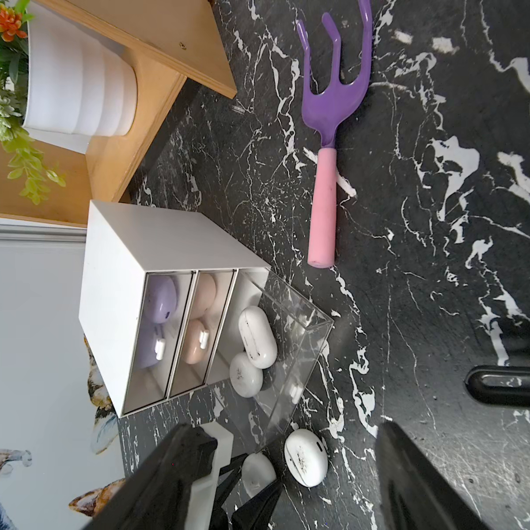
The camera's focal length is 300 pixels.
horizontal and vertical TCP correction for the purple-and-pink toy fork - 3.6 centimetres right and 8.9 centimetres up.
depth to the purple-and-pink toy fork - 28.1 centimetres.
